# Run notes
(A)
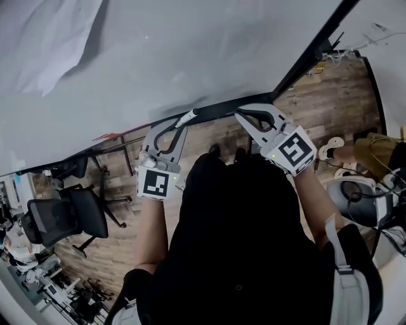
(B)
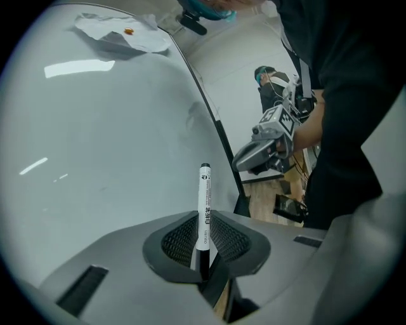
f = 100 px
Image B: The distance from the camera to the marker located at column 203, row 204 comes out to 0.108 meters.
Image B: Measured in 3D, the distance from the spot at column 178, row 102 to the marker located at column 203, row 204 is 0.219 meters.
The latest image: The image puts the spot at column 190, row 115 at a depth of 0.225 meters.
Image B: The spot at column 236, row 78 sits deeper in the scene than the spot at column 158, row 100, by 1.109 meters.
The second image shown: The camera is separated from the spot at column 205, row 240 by 0.097 meters.
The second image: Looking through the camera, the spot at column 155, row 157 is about 0.128 meters away.
